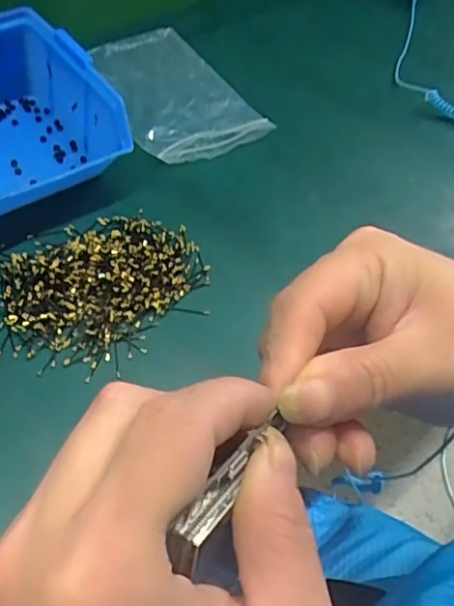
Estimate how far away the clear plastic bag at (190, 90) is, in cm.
44.9
